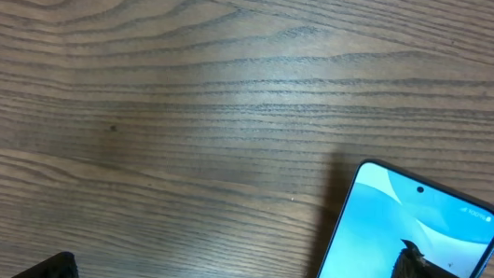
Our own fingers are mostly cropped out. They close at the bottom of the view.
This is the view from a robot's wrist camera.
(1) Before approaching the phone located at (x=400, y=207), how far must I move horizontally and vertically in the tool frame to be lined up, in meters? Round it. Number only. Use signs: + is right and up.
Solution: (0.11, -0.03)
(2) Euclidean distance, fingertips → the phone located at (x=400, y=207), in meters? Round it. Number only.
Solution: 0.14
